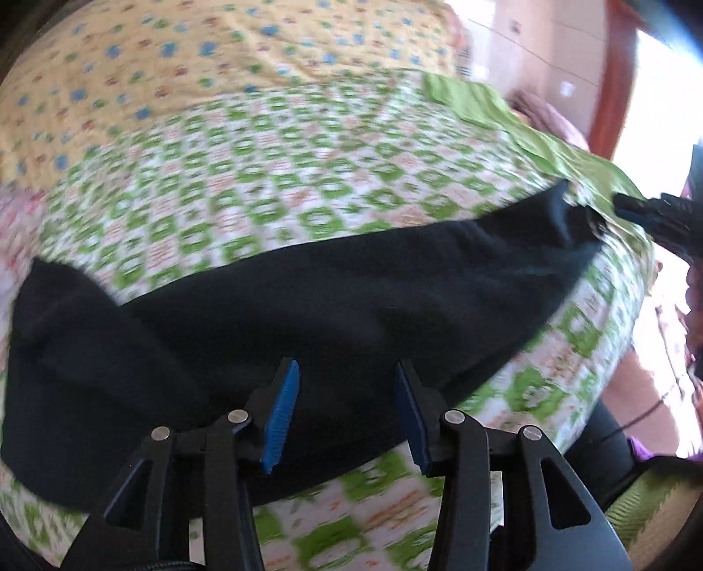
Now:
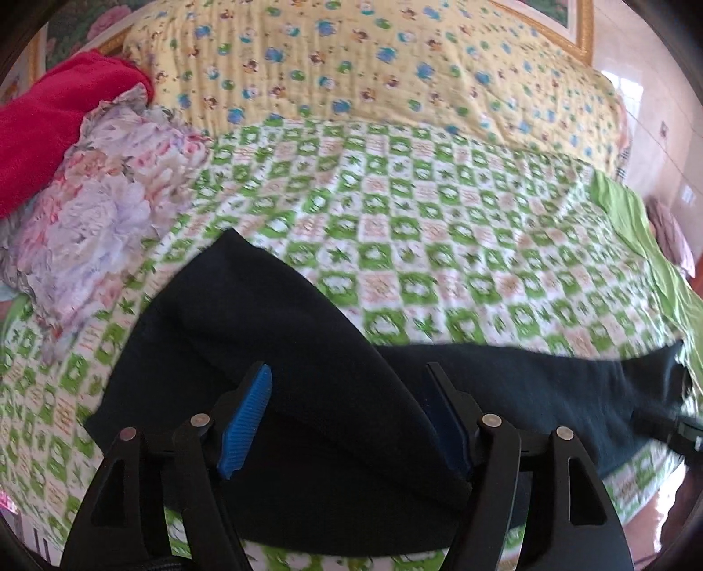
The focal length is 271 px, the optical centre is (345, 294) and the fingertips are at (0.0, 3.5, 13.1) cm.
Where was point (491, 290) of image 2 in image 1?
[277, 209]
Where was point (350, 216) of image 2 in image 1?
[146, 205]
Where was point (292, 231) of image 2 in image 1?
[102, 240]
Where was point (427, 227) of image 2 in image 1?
[214, 183]
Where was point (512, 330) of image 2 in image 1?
[302, 235]
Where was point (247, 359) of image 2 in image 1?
[54, 354]
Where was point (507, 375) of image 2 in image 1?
[269, 279]
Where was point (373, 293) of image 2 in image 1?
[156, 259]
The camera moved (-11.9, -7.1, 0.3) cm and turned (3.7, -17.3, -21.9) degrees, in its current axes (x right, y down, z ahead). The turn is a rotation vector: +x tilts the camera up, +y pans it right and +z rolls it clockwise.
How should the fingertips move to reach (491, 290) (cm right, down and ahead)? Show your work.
Same point in image 1: (277, 209)
Lens distortion: too large to triangulate
Depth by eye ≈ 27.1 cm
Right of the camera ≈ 16.2 cm
Down from the camera ≈ -0.5 cm
From the fingertips = (right, down, depth) - fingertips = (16.2, -0.5, 27.1) - (0.0, 3.5, 13.1) = (16.2, -4.0, 14.0) cm
Is that point where the fingertips would close? no
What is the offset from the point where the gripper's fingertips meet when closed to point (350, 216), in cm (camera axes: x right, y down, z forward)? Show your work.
Same point in image 1: (146, 205)
Lens distortion: too large to triangulate
Depth by eye ≈ 33.3 cm
Right of the camera ≈ 0.6 cm
Down from the camera ≈ -10.0 cm
From the fingertips = (right, down, depth) - fingertips = (0.6, -10.0, 33.3) - (0.0, 3.5, 13.1) = (0.6, -13.5, 20.2) cm
Is that point where the fingertips would close? no
